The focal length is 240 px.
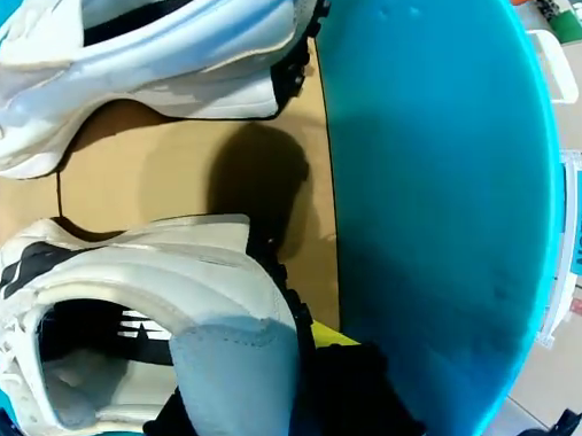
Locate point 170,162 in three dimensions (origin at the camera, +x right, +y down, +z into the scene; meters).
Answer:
(-0.076, -0.036, 0.137)

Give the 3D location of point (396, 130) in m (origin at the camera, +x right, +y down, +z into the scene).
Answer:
(0.041, -0.035, 0.084)

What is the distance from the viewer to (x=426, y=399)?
67 mm

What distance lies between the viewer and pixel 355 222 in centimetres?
13.4

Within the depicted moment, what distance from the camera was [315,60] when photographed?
0.480 ft

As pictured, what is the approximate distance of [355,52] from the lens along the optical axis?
9.8cm

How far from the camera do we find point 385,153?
95mm

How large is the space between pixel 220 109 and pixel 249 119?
0.021 meters

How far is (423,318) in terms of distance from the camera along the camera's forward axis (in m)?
0.077

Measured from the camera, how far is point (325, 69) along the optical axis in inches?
5.50

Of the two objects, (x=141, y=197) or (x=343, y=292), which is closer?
(x=141, y=197)

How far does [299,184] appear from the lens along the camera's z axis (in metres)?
0.154

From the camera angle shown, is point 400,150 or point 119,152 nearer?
point 400,150

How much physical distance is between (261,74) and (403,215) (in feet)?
0.310

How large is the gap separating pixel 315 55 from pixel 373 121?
8.9 cm

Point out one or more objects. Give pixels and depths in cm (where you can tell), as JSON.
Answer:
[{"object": "shoebox", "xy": [172, 169], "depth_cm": 13.8}, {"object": "shoes", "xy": [132, 317]}]

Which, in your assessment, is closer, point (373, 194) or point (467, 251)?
point (467, 251)

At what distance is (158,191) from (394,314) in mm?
152
